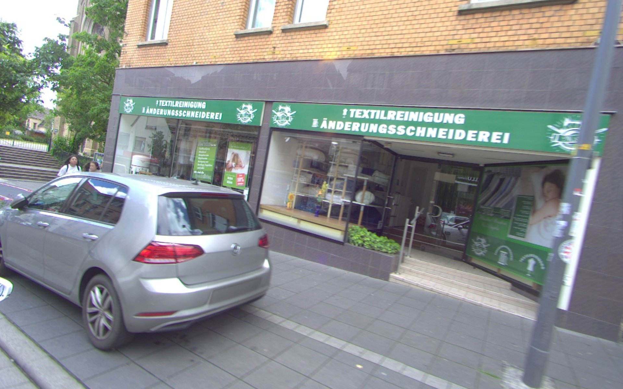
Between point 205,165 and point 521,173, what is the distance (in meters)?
7.77

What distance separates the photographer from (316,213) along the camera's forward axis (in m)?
8.62

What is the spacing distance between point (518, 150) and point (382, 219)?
13.0ft

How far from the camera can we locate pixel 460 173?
37.1ft

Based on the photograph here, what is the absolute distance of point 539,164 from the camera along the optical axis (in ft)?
18.3

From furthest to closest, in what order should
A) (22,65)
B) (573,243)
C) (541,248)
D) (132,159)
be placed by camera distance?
(132,159) → (22,65) → (541,248) → (573,243)

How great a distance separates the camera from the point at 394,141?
5.92m

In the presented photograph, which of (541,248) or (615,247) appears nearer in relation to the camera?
(615,247)

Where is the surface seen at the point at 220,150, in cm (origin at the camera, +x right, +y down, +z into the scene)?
(-281, -155, 974)

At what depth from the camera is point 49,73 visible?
21.6 ft

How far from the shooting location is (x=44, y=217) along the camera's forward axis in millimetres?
3347

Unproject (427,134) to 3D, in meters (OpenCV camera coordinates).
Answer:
(1.98, -1.15, 5.54)

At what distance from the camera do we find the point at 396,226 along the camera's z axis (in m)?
9.60

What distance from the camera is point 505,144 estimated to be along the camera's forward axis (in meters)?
4.90

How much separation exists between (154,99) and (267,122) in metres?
4.57

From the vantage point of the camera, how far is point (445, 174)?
11645 millimetres

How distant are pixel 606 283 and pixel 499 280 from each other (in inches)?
67.2

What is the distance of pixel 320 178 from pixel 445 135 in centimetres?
390

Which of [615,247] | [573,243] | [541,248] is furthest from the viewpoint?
[541,248]

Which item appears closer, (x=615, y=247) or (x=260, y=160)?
(x=615, y=247)

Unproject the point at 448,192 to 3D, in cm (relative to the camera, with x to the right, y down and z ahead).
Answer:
(487, -36, 1152)

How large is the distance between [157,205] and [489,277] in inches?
229

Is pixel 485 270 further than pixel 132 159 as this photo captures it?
No
